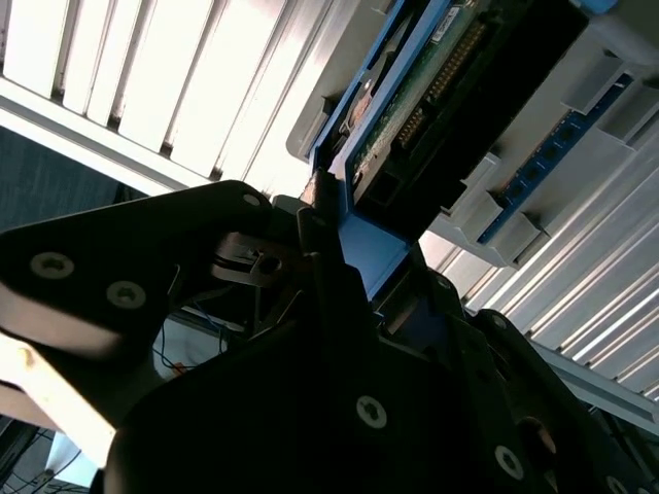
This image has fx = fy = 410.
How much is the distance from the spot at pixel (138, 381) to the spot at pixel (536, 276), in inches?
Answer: About 13.9 in.
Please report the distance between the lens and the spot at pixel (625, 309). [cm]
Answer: I'd estimate 36.6 cm.
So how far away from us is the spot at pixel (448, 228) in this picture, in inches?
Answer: Approximately 12.5 in.
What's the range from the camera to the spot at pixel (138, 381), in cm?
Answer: Depth: 6.7 cm.
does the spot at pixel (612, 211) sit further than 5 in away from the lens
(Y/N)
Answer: Y
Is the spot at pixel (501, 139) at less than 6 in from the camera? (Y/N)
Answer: N
